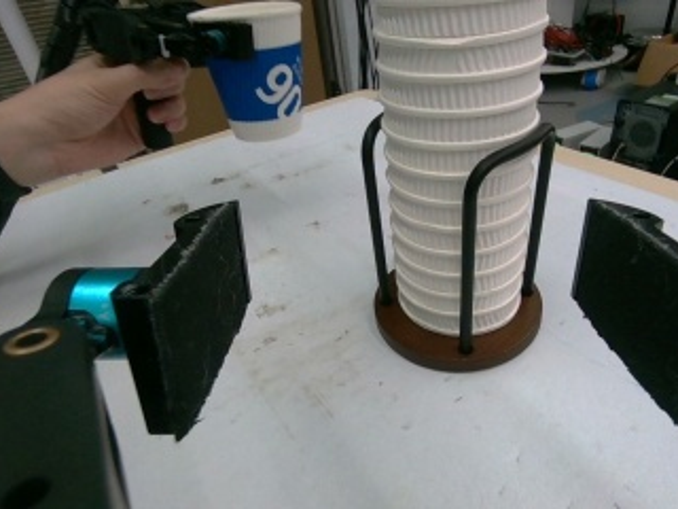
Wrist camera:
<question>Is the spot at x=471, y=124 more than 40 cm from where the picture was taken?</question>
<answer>No.</answer>
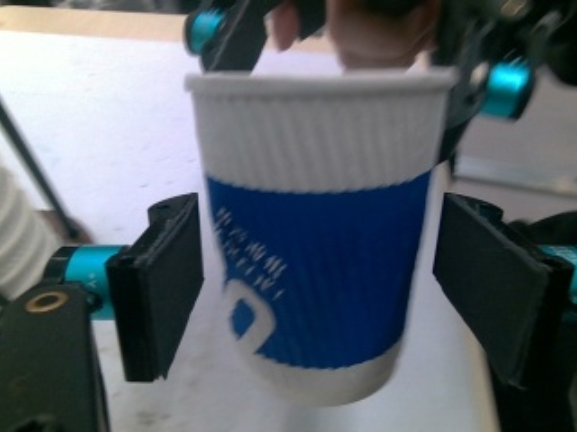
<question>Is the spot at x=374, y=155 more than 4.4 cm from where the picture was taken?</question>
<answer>Yes.</answer>
